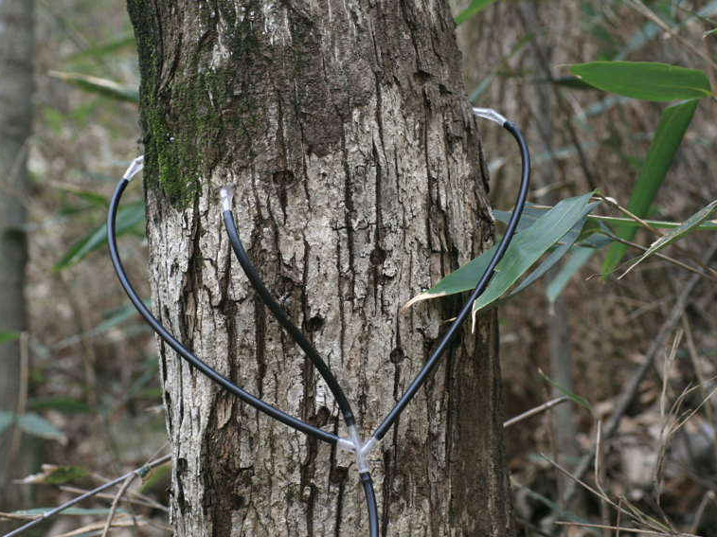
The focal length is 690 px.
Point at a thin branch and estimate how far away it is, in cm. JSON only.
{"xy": [534, 411], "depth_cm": 63.3}
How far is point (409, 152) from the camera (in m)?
0.471
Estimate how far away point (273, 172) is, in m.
0.454
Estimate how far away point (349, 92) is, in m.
0.456
